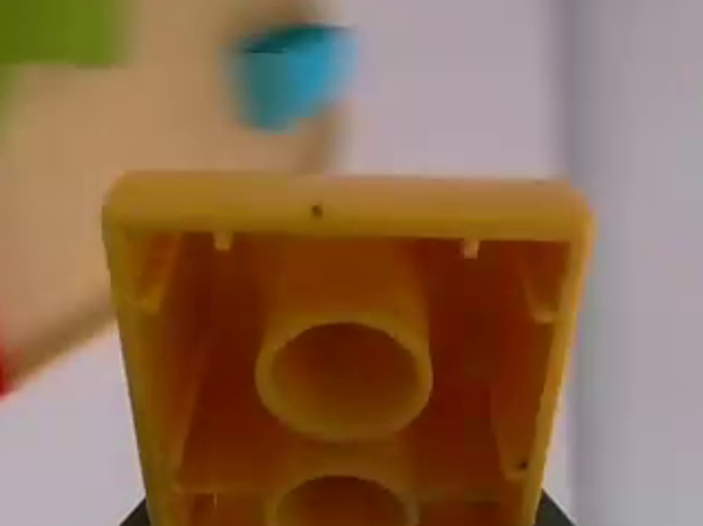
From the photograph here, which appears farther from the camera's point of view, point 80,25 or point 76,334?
point 76,334

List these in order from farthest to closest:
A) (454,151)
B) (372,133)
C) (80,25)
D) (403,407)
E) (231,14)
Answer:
(454,151) → (372,133) → (231,14) → (80,25) → (403,407)

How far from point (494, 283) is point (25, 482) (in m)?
0.247

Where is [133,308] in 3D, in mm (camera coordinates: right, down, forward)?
(-16, 3, 64)

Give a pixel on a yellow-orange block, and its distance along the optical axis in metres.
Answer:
[348,219], 0.061 metres

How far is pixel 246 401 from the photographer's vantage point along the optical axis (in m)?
0.078

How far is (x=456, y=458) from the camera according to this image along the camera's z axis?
77mm

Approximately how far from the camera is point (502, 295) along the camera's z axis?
73mm

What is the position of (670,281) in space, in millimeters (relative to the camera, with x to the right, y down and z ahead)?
(189, 11, 515)

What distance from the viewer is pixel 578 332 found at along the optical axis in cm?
57.1

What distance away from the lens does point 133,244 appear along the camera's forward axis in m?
0.064

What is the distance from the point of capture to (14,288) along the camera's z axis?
0.258 m

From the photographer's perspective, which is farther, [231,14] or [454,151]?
[454,151]

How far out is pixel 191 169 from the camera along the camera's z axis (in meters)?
0.308

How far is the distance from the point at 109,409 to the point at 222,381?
0.768 ft

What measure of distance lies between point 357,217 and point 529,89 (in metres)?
0.411

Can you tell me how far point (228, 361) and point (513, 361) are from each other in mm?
25

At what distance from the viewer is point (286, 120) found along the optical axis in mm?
309
